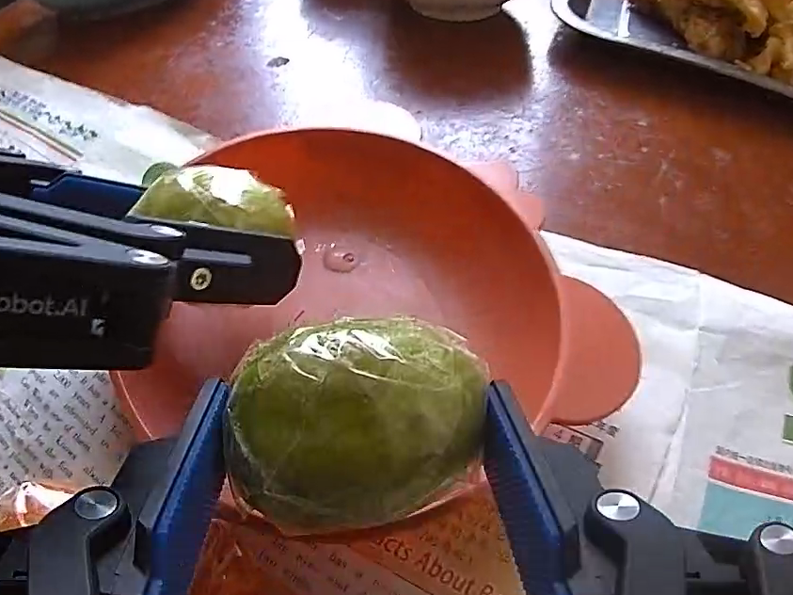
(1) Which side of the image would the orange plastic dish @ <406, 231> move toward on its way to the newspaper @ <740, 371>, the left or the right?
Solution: right
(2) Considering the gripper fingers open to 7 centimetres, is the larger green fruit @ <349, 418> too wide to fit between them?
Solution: No
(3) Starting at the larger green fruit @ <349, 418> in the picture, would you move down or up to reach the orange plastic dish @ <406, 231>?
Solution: up
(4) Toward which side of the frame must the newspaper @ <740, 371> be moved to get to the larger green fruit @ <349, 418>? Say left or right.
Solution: left
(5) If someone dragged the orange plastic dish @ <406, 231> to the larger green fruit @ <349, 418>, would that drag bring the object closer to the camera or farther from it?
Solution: closer
